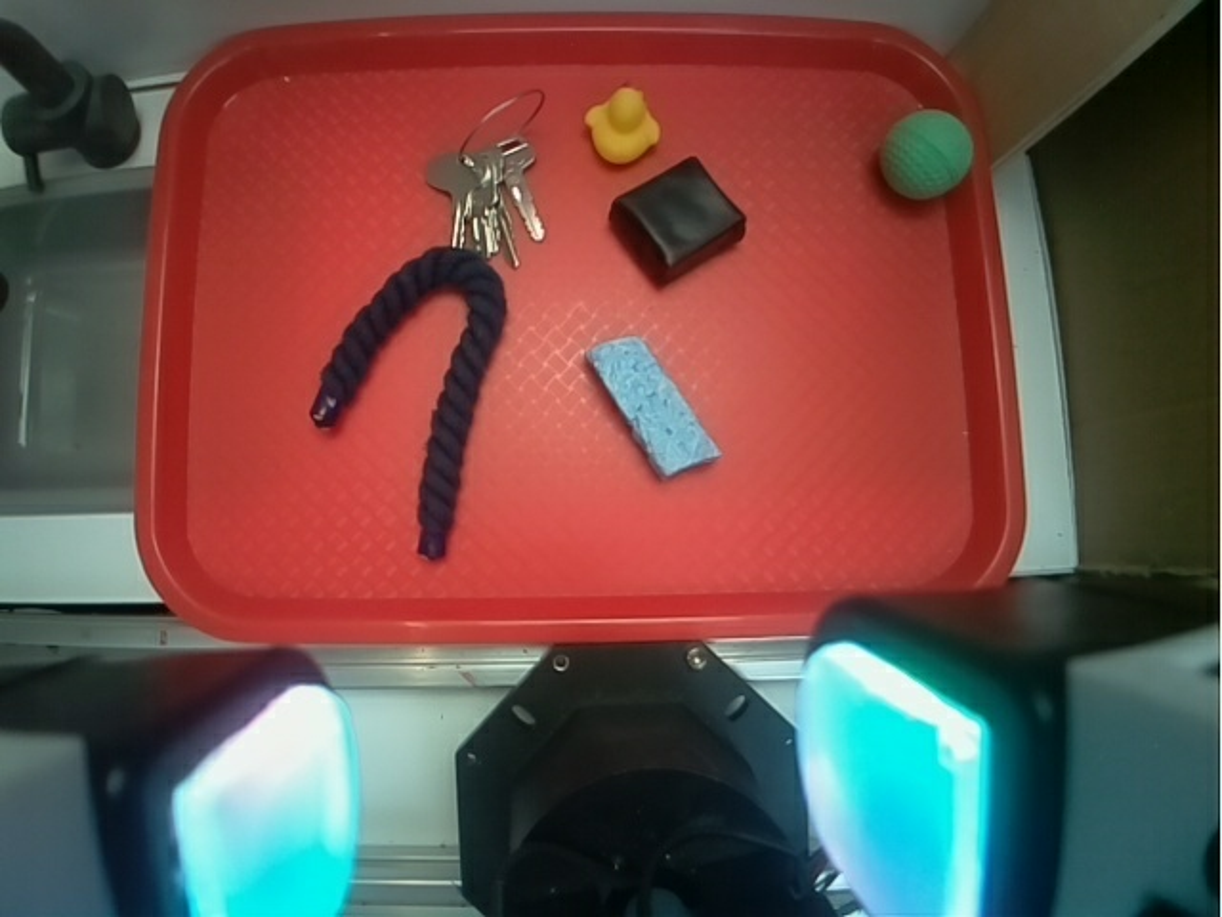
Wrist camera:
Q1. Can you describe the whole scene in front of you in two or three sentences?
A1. A red tray holds a bunch of keys on a ring, a yellow rubber duck, a black block-like object, a green ball, a light blue sponge and a dark twisted rope. Part of a sink and a dark faucet are visible on the left, with a brown cardboard-like surface on the right. My gripper's glowing fingers show at the bottom of the view.

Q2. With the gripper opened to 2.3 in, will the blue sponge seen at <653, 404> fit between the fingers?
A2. Yes

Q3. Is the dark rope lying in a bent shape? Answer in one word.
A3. Yes

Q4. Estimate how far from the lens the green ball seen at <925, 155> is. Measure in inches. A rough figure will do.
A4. 11 in

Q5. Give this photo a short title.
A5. Small objects on a red tray

